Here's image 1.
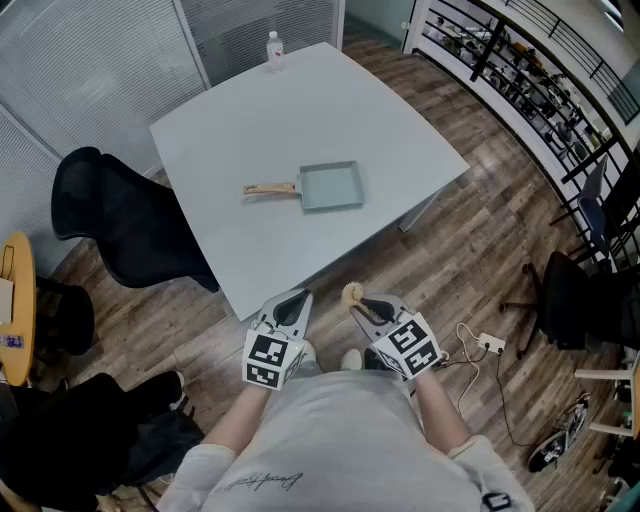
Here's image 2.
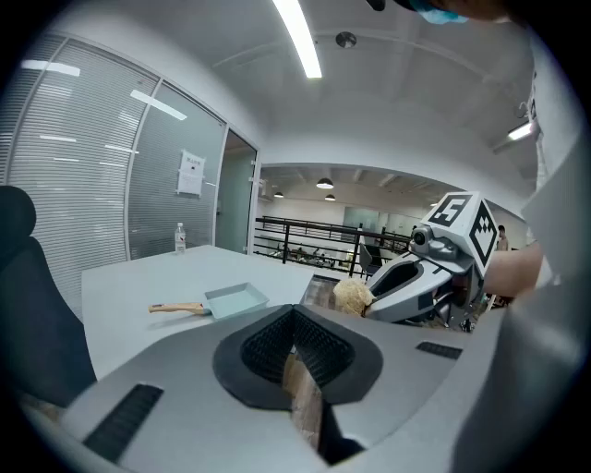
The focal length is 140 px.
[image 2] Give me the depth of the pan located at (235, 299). Approx. 45cm.
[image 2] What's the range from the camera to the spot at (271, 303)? Approx. 45cm.
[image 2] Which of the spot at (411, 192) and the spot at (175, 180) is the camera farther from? The spot at (411, 192).
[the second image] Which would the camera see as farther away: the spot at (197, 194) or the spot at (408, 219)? The spot at (408, 219).
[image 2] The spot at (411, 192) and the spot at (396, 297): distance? Approx. 449cm.
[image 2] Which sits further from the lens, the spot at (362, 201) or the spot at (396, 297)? The spot at (362, 201).
